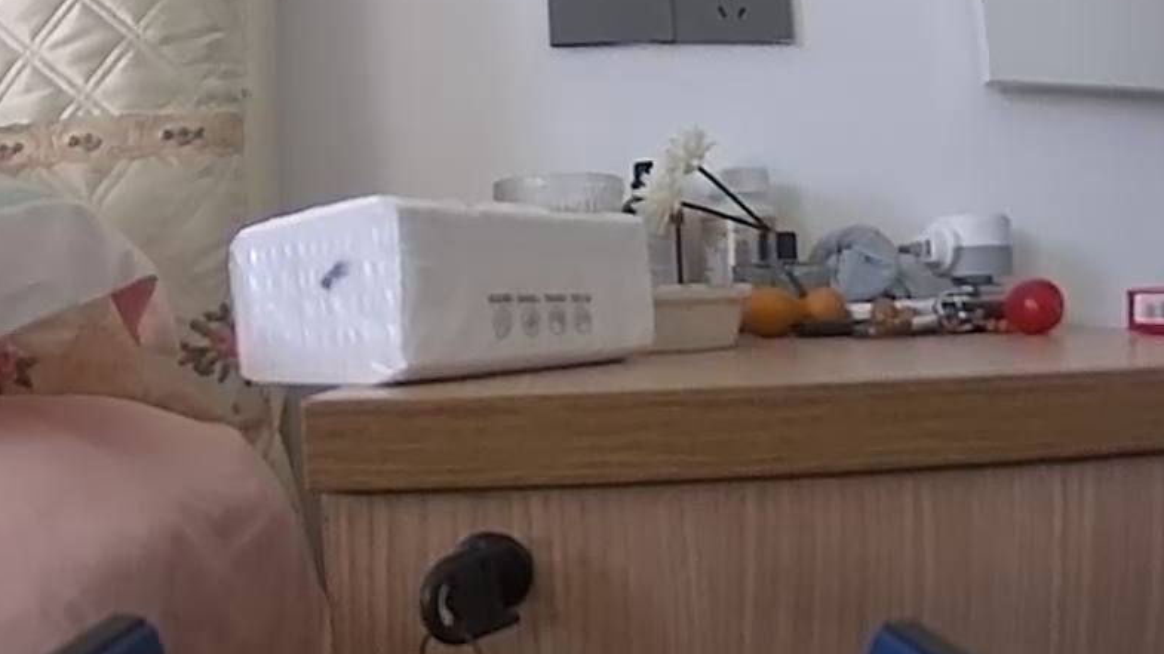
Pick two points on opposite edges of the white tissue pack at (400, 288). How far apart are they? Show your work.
Physical size ~ 15.6 cm
Edges: (233, 305), (649, 264)
Size in the image = sqrt((649 - 233)**2 + (305 - 264)**2) = 418 px
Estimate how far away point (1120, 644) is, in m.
0.29
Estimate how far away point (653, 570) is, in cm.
29.6
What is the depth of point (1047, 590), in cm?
29.2
